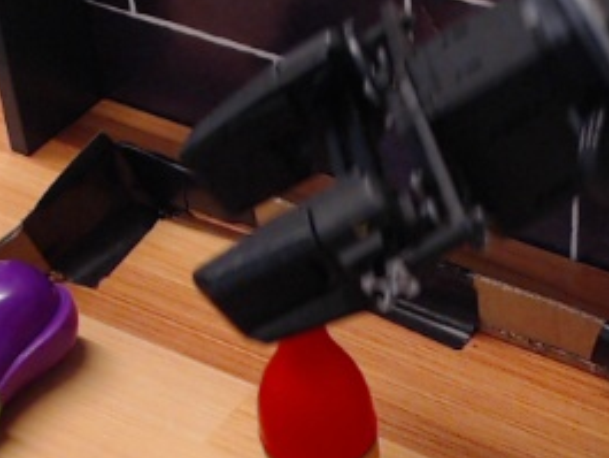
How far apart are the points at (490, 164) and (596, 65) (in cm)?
3.5
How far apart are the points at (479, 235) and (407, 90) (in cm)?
4.6
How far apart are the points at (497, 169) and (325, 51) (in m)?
0.057
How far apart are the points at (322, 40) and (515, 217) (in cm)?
6.9
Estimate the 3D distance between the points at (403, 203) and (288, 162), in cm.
6.8
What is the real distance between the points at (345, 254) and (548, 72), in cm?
6.4
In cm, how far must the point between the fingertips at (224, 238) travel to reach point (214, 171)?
2.6
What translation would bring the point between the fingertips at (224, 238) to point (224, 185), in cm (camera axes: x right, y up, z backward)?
-0.3, 1.7, -2.0
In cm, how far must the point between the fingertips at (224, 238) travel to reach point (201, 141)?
2.9
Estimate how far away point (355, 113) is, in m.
0.352
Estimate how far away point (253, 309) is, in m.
0.337
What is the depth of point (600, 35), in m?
0.317
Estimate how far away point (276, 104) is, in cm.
36.4
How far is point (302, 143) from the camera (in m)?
0.375
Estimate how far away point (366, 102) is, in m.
0.369
